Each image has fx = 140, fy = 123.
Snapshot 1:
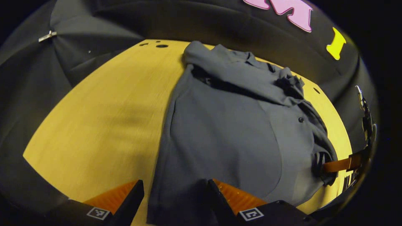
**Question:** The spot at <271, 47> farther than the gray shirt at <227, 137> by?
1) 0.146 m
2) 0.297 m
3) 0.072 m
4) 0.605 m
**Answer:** 2

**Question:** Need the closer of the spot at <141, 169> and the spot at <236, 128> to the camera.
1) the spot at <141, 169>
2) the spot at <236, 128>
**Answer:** 1

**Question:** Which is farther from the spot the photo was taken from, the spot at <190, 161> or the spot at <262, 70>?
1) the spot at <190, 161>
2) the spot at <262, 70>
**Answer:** 2

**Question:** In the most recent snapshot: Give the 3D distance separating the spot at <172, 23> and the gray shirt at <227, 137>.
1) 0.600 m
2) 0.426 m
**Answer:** 1

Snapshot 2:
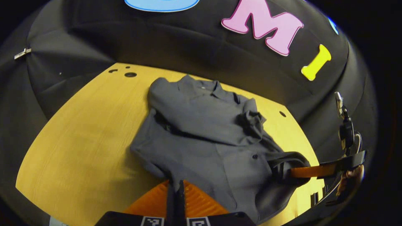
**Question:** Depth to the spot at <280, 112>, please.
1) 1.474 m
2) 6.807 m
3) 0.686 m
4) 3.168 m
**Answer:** 3

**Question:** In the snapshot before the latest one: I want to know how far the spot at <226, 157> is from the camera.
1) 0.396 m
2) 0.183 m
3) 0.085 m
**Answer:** 2

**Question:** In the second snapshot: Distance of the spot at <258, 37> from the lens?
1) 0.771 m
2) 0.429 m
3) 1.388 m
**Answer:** 2

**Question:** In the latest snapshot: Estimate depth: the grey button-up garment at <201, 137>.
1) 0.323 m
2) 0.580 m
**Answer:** 1

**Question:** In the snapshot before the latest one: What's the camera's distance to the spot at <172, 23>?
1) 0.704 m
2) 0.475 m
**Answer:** 2

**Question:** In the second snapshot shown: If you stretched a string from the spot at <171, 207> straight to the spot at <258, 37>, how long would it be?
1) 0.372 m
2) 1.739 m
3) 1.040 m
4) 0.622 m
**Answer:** 4

